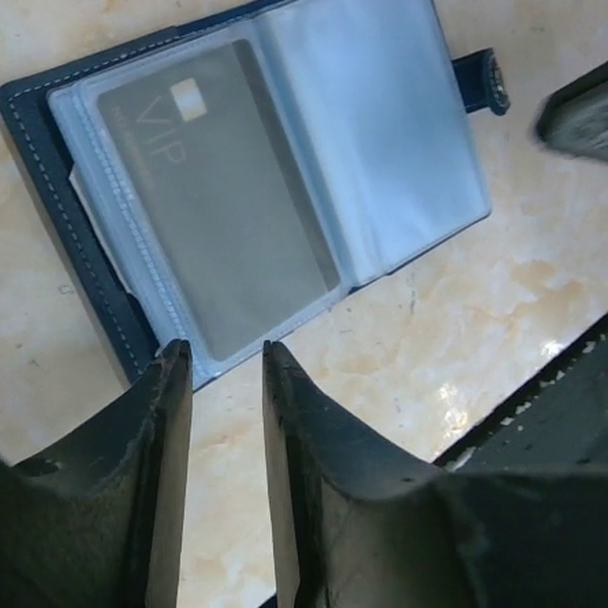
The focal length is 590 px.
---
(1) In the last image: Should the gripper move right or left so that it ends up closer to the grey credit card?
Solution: left
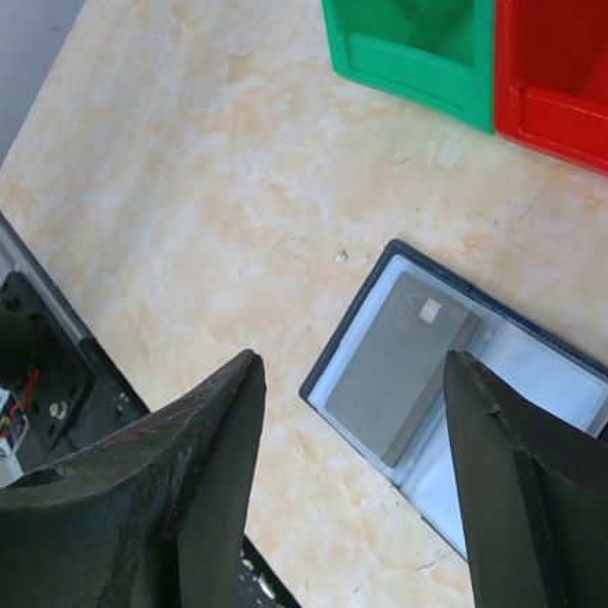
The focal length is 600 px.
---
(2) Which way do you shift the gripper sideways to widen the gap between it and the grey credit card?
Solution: left
